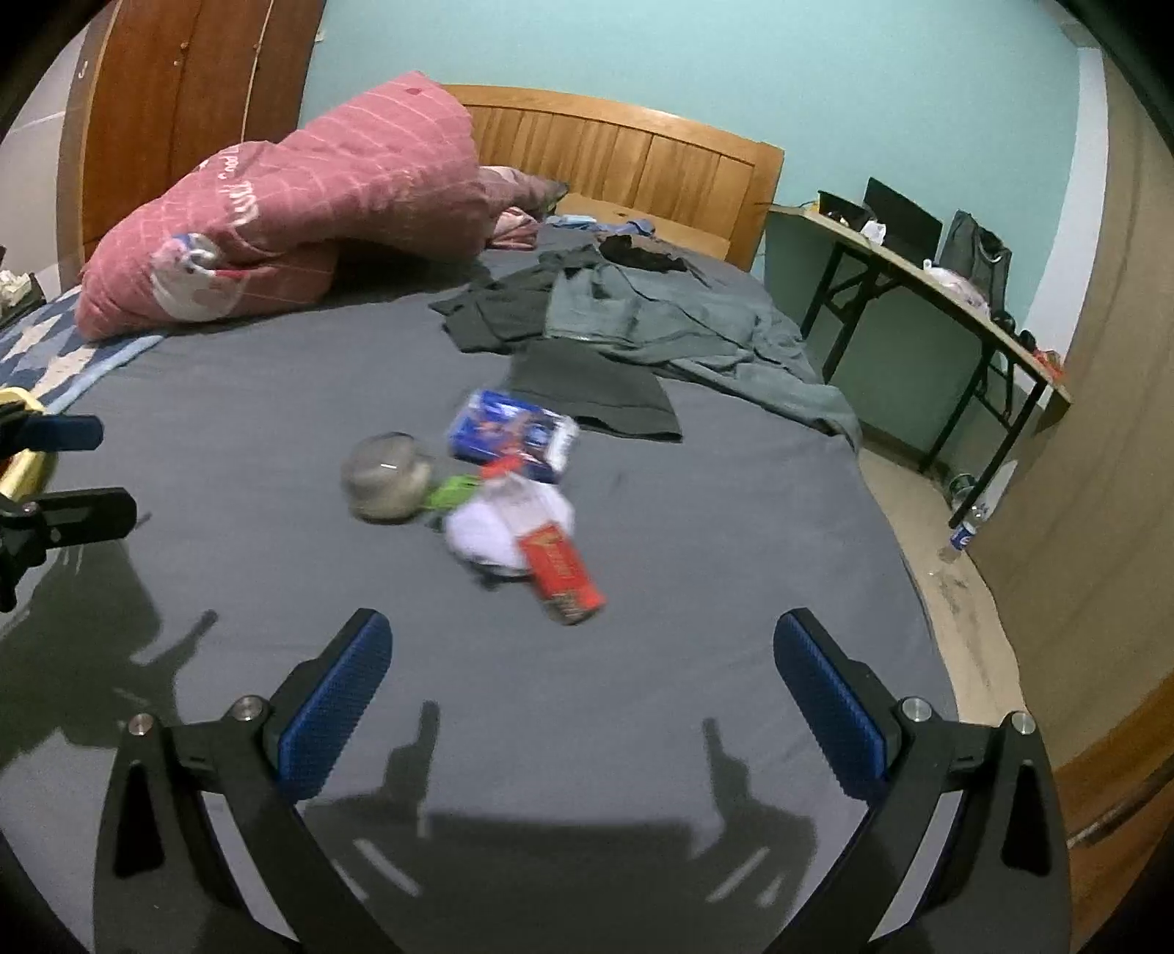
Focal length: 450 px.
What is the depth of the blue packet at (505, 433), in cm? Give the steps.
Real size ≈ 7.4 cm
Edge pixels: (456, 417), (567, 454)
Size in pixels = √((567 - 456)² + (454 - 417)²) = 117 px
Depth = focal length · real size / size in pixels = 450 · 7.4 / 117 = 28.5 cm
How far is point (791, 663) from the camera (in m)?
0.09
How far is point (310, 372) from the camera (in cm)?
32.4
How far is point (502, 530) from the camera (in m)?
0.20
